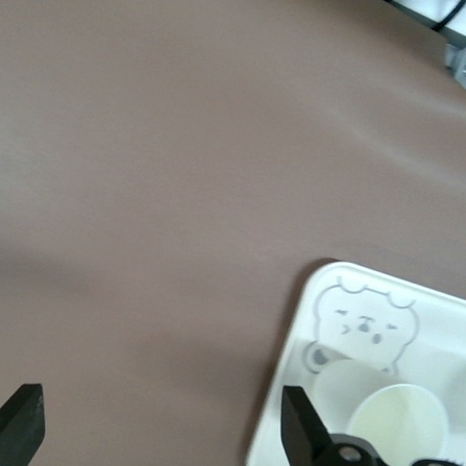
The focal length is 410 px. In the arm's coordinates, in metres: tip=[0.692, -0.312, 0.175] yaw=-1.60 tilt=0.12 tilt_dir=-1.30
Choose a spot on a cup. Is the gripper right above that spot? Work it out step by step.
Cup: pixel (362, 401)
Going straight down, the gripper lands at: (151, 317)
Gap right in the picture ≈ 0.150 m
Gap up in the picture ≈ -0.053 m
Picture right, in the arm's axes = (cos(yaw), sin(yaw)) = (cos(-1.60), sin(-1.60)) = (-0.029, -1.000)
Picture up, in the arm's axes = (-sin(yaw), cos(yaw)) = (1.000, -0.029)
Move = gap right × picture right + gap up × picture up = 0.150 × (-0.029, -1.000) + (-0.053) × (1.000, -0.029) = (-0.057, -0.148) m
New position = tip + move = (0.692, -0.312) + (-0.057, -0.148) = (0.635, -0.460) m
Distance to move = √((-0.057)² + (-0.148)²) = 0.159 m
Lined up (within 0.02 m)? 0.159 ≥ 0.02, so no
